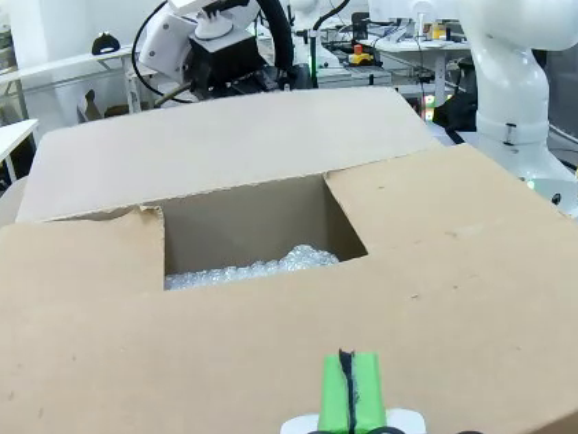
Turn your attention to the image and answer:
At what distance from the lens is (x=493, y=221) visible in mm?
268

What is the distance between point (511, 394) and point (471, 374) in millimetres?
17

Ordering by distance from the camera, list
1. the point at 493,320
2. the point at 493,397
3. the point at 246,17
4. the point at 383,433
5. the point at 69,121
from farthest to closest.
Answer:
the point at 69,121 > the point at 246,17 > the point at 493,320 > the point at 493,397 > the point at 383,433

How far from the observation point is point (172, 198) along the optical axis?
348 millimetres

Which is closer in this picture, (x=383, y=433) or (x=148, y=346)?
(x=383, y=433)

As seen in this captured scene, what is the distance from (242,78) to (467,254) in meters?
0.332

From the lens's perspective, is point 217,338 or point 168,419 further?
point 217,338

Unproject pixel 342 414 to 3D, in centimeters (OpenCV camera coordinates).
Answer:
(1.3, 4.7, 11.3)

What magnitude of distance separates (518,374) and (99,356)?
0.546ft

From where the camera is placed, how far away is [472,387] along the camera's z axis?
0.528 feet

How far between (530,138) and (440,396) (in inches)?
24.02

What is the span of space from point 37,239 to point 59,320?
0.363 feet

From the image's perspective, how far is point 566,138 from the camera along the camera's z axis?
10.792 feet

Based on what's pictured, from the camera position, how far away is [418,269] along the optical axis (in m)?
0.233

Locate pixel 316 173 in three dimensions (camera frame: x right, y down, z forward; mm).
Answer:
(20, -32, 364)

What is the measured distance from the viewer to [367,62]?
225.0 centimetres

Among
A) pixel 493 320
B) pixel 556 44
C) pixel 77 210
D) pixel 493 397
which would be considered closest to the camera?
pixel 493 397

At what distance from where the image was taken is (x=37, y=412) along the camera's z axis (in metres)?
0.162

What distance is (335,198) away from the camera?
0.331 metres

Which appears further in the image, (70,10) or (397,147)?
(70,10)

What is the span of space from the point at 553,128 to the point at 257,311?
3.927m

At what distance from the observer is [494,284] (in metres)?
0.212

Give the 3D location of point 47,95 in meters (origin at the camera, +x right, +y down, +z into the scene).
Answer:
(-1.714, -0.870, 3.180)
